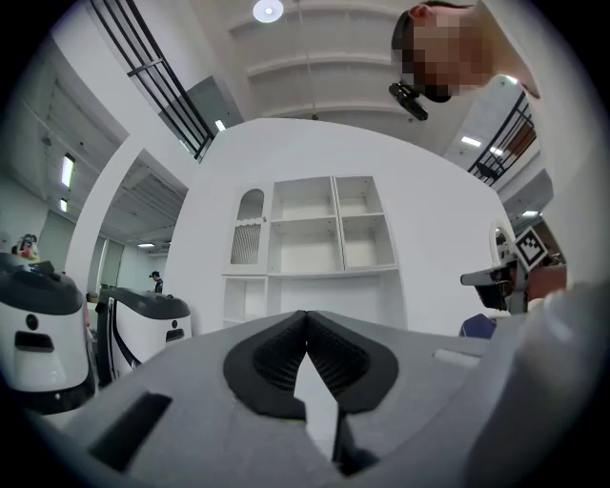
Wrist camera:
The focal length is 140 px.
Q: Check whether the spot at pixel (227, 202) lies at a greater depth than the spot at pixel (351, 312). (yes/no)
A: yes
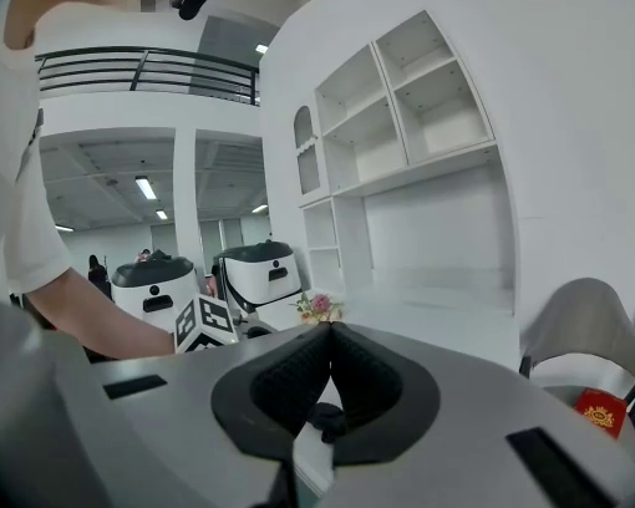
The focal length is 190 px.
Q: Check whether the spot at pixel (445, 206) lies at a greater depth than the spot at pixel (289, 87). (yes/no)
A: no
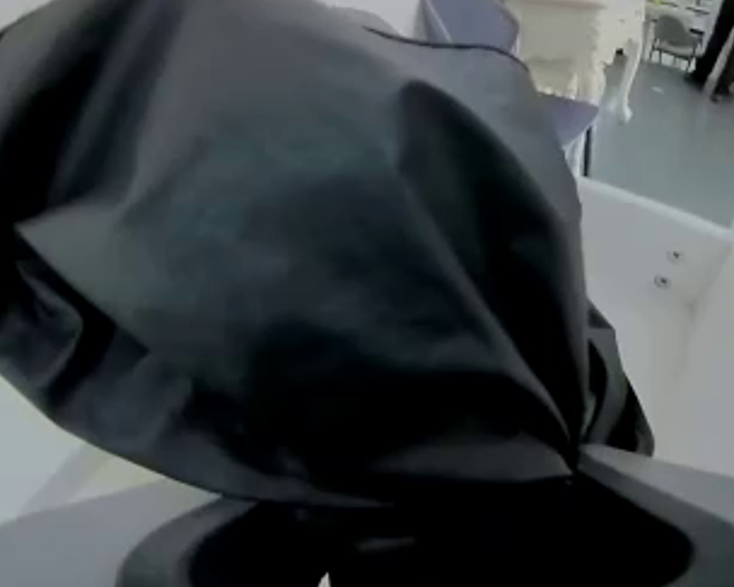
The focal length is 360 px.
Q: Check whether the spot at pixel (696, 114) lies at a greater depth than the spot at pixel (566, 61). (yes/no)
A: yes
